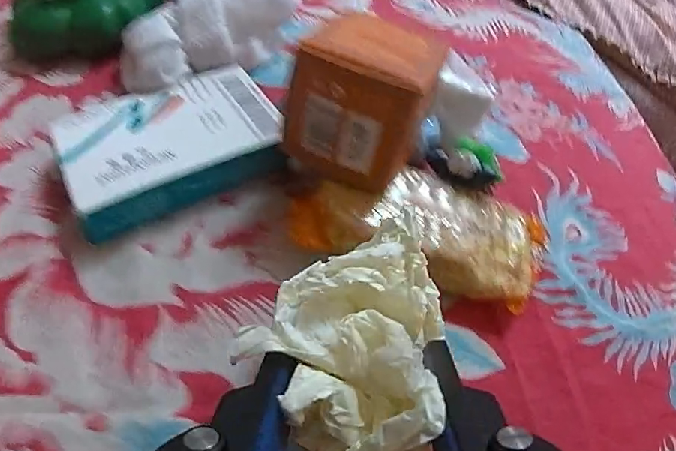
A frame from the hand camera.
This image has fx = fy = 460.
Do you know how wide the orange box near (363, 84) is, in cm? 4 cm
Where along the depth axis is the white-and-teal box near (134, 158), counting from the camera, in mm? 146 mm
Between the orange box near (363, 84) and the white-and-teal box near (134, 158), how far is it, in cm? 8 cm
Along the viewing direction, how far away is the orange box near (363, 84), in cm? 14 cm
